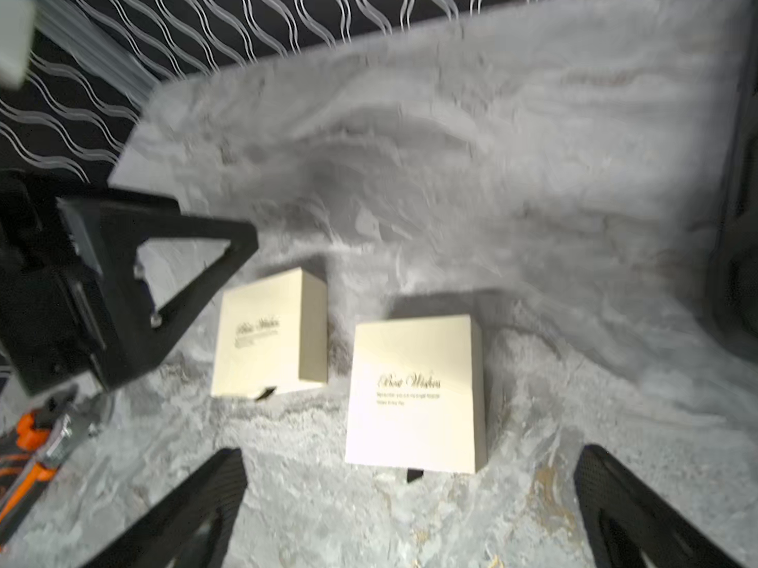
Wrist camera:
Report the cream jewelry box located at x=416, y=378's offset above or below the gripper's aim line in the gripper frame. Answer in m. down by 0.062
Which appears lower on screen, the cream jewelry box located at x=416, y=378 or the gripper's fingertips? the gripper's fingertips
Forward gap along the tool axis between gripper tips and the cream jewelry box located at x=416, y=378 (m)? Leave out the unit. 0.099
